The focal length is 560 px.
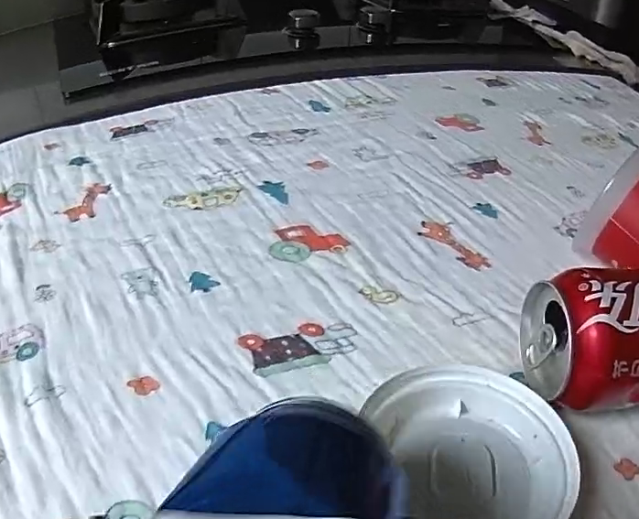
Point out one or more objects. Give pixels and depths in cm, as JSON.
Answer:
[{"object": "patterned tablecloth", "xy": [158, 307], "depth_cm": 29.1}, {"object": "gas stove", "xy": [167, 14], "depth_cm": 72.7}]

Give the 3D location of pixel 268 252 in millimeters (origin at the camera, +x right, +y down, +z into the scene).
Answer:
(-29, -4, 331)

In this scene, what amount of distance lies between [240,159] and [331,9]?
1.823ft

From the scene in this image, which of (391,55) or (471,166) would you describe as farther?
(391,55)

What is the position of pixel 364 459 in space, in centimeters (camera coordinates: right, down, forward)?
(1.3, 5.1, 14.1)

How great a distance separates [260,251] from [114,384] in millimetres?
120

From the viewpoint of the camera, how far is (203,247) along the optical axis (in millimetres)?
333

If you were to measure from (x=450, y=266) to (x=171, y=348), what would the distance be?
0.544ft

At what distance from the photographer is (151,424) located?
23.4cm

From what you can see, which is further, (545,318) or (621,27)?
(621,27)

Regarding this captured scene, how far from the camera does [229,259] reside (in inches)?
12.74

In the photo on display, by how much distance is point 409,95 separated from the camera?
535 millimetres

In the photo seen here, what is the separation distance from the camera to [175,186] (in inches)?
15.25

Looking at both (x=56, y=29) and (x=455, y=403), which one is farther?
(x=56, y=29)

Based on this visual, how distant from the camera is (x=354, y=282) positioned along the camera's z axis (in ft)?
1.026

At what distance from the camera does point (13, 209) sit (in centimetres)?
36.9

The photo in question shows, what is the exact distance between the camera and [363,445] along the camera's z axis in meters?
0.146

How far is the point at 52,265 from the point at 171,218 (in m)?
0.082
